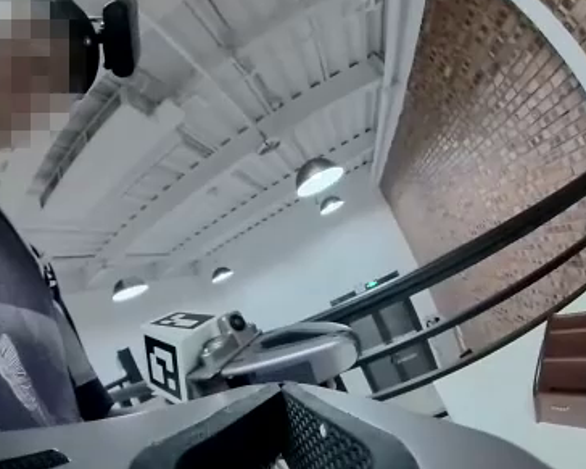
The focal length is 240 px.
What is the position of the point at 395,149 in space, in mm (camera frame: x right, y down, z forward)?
(1511, -1282, 3472)

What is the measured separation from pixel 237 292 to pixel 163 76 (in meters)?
4.42

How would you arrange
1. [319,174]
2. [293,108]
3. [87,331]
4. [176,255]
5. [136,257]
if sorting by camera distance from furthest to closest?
[176,255] → [136,257] → [87,331] → [293,108] → [319,174]

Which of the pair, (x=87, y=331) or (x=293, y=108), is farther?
(x=87, y=331)

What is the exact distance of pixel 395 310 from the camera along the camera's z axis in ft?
17.87

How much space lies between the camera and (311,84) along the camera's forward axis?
8.071ft

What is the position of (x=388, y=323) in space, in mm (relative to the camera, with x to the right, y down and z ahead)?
(2342, 2085, 5455)

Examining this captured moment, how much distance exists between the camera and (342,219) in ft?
16.52

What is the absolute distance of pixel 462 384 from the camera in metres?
0.40

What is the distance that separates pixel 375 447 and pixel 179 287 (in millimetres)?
5977

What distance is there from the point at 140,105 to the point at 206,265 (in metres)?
4.23

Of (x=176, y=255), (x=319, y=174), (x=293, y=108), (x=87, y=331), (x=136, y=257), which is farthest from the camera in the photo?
(x=176, y=255)

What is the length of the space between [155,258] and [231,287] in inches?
68.85

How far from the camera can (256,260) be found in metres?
5.17

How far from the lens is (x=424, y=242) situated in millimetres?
4176

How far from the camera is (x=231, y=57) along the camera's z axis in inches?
62.17

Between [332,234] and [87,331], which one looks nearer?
[87,331]

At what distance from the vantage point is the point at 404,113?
2582 mm

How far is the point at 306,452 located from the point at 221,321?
153mm

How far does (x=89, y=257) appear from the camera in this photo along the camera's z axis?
3155 mm

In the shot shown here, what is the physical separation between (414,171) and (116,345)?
5.50m

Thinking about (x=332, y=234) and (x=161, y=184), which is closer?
(x=161, y=184)

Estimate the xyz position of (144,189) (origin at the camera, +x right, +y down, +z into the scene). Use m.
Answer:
(-1.815, -0.597, 2.702)
